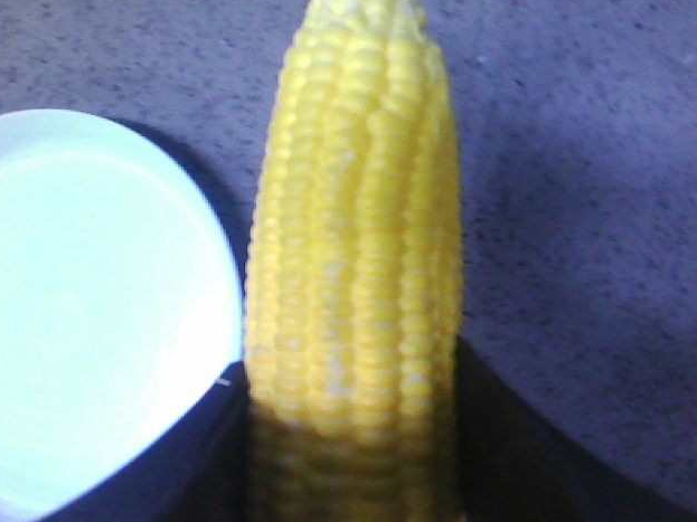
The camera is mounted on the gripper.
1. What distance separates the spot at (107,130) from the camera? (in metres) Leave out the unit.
0.231
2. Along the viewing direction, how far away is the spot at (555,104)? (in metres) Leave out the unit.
0.219
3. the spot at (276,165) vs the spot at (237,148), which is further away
spot at (237,148)
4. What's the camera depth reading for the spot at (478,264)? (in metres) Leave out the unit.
0.218
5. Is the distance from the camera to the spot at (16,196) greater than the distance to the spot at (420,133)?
Yes.
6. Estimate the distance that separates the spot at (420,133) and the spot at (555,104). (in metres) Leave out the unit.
0.142
